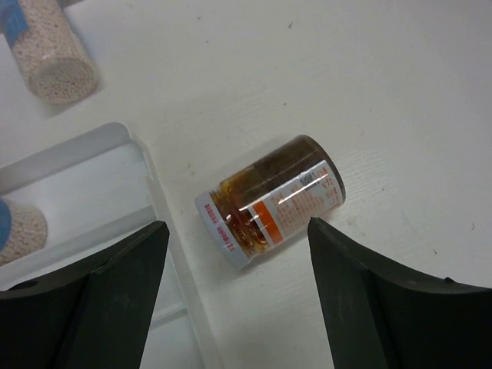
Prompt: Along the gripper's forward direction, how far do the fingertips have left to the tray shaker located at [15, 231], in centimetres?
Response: The tray shaker located at [15, 231] is 4.3 centimetres ahead.

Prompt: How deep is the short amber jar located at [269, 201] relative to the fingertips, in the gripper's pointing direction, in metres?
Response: Roughly 0.040 metres.

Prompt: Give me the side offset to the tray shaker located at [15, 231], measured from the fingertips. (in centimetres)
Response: For the tray shaker located at [15, 231]: 17.4 centimetres left.

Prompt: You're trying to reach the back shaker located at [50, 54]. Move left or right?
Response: Left, I think.

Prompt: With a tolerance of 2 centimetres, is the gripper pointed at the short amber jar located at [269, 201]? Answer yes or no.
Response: No.

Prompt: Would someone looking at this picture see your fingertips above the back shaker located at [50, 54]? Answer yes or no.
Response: No.

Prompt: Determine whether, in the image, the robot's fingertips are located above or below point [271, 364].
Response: In the image, the robot's fingertips are above point [271, 364].

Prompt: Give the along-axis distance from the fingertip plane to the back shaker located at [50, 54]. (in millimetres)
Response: 171 millimetres from the fingertips.

